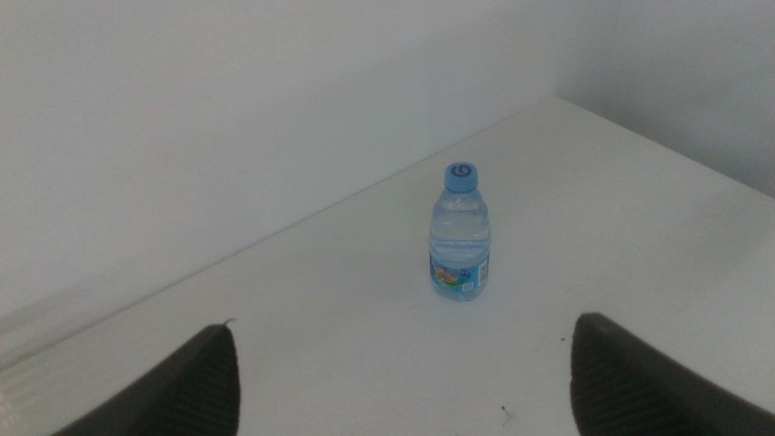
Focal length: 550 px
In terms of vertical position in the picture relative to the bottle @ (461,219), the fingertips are further down.
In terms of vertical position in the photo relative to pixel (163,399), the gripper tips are further up.
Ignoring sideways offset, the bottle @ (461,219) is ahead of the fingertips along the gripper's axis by 38.1 centimeters.
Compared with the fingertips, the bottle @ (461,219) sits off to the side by 6.7 centimeters right.
